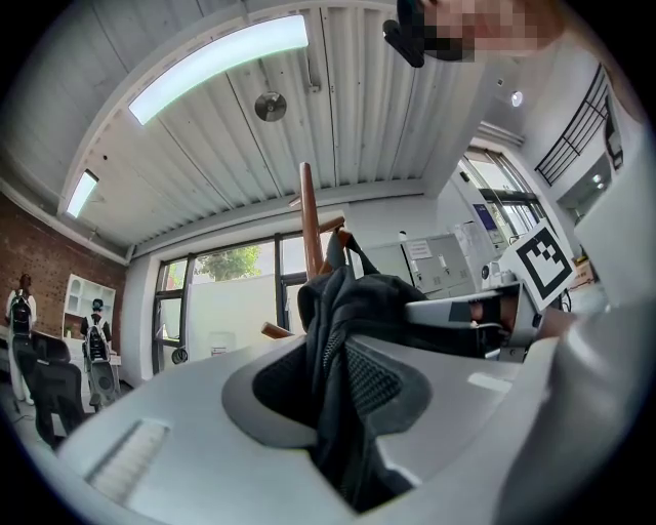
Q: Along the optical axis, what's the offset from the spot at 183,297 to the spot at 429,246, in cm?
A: -86
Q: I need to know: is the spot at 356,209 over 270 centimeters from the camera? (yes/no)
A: no
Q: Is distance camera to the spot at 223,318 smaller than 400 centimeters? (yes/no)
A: yes
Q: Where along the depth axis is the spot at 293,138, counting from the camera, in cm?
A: 130
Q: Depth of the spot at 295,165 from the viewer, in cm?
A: 161
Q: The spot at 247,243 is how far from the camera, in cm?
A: 230
